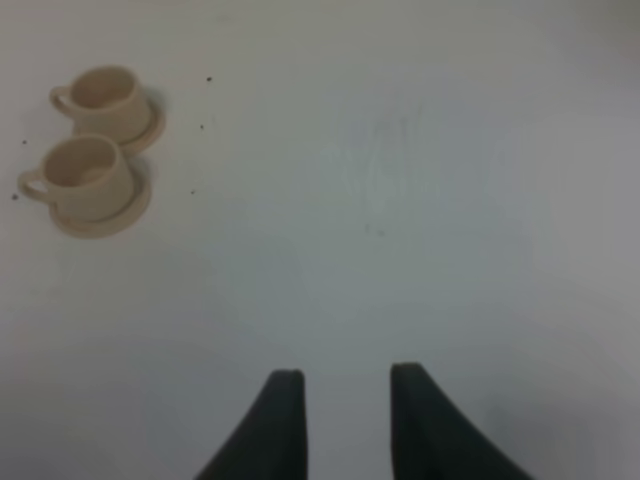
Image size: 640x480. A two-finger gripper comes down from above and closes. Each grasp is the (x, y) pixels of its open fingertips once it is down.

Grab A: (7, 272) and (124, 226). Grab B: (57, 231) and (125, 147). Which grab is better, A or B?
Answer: B

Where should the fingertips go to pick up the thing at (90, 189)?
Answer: [[37, 207], [143, 166]]

